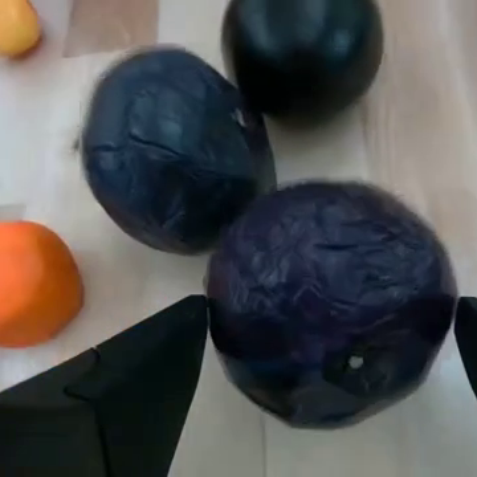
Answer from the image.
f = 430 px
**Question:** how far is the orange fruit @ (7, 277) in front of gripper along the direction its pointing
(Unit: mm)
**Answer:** Approx. 23 mm

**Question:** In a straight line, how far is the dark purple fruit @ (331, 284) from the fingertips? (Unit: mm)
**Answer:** Approx. 21 mm

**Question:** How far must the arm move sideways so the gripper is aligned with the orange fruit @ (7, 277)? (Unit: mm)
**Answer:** Left 98 mm

